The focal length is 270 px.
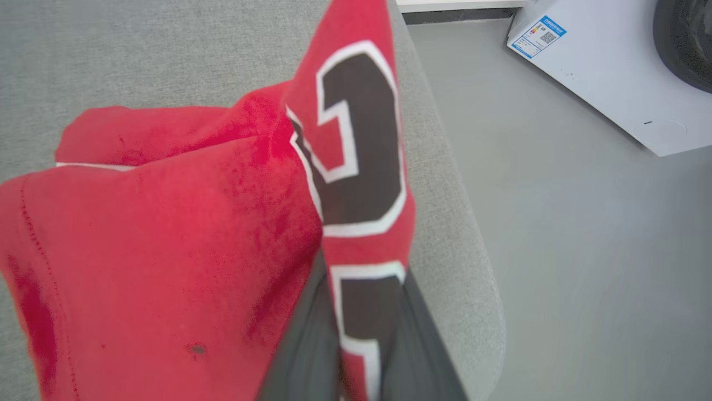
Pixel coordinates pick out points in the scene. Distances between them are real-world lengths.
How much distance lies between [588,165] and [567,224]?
0.19 m

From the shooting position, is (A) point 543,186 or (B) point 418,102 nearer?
(B) point 418,102

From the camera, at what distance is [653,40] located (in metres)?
0.53

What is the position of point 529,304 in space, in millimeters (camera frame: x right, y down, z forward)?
(404, 248, 616)

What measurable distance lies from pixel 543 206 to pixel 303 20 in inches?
27.92

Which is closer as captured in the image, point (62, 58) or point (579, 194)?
point (62, 58)

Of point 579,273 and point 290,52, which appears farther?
point 579,273

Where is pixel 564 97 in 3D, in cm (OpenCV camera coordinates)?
(58.4, -27.8, 74.0)

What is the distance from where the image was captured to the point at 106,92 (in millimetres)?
160

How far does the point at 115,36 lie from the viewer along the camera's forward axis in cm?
16.8

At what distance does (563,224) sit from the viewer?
2.209 feet

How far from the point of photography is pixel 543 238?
655mm

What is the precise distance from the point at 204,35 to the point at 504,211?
2.192 ft

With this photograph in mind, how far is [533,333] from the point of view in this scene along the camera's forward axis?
60.9cm

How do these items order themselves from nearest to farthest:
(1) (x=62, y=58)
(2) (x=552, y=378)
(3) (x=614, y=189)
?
(1) (x=62, y=58), (2) (x=552, y=378), (3) (x=614, y=189)

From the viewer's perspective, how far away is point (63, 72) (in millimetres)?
155

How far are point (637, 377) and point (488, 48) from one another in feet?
3.09

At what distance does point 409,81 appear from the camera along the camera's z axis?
229 mm

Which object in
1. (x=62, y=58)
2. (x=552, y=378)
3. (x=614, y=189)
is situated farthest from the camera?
(x=614, y=189)

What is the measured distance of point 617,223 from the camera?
71.9cm

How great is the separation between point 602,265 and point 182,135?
931 millimetres

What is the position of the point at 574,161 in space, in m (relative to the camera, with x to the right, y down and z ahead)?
(0.594, -0.096, 0.719)

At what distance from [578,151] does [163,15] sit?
922 millimetres
